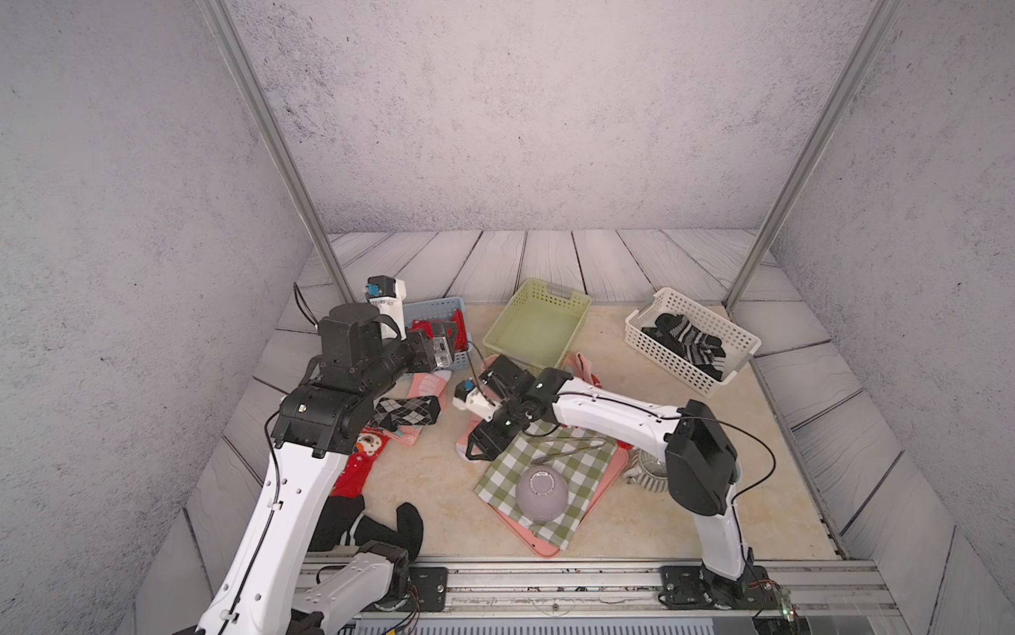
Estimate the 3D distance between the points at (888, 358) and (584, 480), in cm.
62.2
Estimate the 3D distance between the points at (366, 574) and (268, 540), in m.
0.256
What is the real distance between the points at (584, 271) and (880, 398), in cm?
72.1
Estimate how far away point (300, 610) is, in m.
0.462
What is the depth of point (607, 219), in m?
1.061
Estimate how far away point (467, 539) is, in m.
0.814
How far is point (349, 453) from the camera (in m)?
0.448
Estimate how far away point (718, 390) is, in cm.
100.0
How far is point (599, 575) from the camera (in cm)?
76.7
